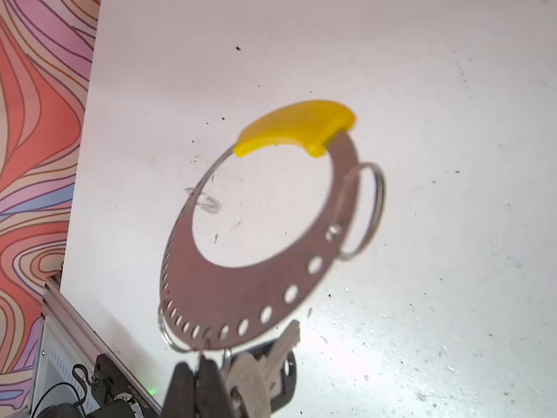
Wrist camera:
estimated depth of the surface at (521, 245) - 276 mm.
estimated depth of the surface at (550, 200) - 267 mm.
estimated depth of the surface at (213, 108) - 393 mm.
estimated depth of the surface at (24, 54) - 460 mm.
estimated depth of the surface at (40, 355) - 622 mm.
estimated depth of the surface at (71, 180) - 590 mm.
